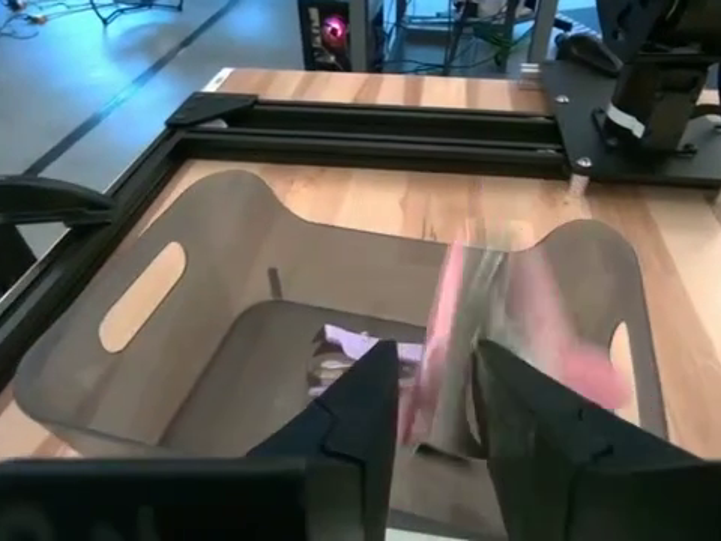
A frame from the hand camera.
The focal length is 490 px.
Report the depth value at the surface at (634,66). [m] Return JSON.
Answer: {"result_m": 0.317}
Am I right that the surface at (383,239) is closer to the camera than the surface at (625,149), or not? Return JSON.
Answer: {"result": true}
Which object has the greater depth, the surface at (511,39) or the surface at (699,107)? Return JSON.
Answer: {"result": "surface at (511,39)"}
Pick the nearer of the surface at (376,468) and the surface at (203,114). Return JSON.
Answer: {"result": "surface at (376,468)"}
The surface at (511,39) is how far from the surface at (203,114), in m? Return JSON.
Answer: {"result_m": 2.559}
